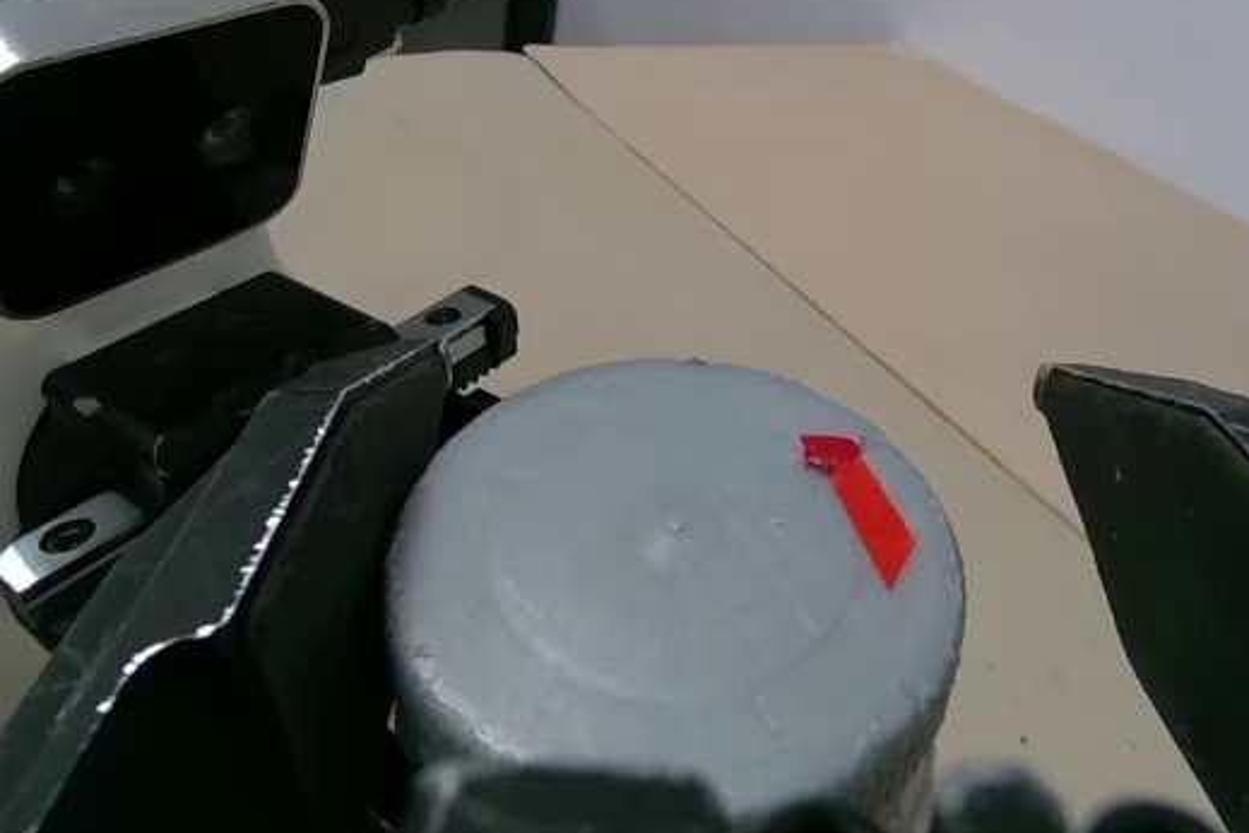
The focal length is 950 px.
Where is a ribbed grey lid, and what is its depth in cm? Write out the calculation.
Position in the image: (631, 581)
Opposite edges: (401, 528), (961, 635)
Size in the image = sqrt((961 - 401)^2 + (635 - 528)^2) = 570 px
Physical size: about 4.5 cm
Depth = focal length * physical size / size in the image = 950 * 4.5 / 570 = 7.5 cm
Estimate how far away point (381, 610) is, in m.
0.075
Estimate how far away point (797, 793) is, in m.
0.061
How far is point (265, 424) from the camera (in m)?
0.072
